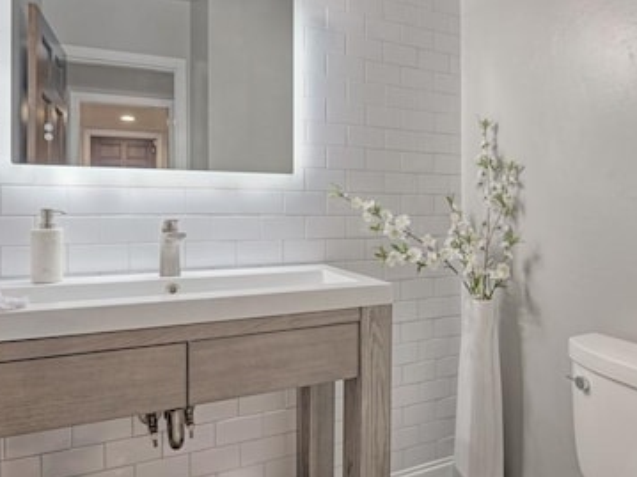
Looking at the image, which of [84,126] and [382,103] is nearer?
[84,126]

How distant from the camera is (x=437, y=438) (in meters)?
1.98

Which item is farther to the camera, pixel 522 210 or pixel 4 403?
pixel 522 210

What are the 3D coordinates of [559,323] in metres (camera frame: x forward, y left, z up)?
(1.61, -0.76, -0.26)

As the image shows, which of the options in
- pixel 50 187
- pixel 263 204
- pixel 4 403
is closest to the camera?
pixel 4 403

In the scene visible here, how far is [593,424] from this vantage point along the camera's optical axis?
1.29 meters

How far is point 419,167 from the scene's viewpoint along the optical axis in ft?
6.18

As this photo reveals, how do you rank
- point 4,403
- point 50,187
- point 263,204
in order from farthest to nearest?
point 263,204 → point 50,187 → point 4,403

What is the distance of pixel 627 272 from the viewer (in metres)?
1.40

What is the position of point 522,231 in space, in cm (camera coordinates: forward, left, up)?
(172, -70, 3)

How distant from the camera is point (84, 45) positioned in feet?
4.45

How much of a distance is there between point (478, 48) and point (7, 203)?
66.7 inches

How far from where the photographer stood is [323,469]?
1654mm

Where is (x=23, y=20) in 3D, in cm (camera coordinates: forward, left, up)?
(128, 82, 61)

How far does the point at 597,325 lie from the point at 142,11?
165cm

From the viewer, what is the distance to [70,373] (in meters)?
0.98

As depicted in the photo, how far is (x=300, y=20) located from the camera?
1628 mm

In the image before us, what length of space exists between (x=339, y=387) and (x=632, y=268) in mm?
967

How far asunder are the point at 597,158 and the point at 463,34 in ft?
2.58

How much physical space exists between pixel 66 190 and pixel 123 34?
495 mm

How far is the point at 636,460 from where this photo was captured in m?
1.18

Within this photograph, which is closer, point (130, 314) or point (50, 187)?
point (130, 314)

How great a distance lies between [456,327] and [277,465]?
0.86 m
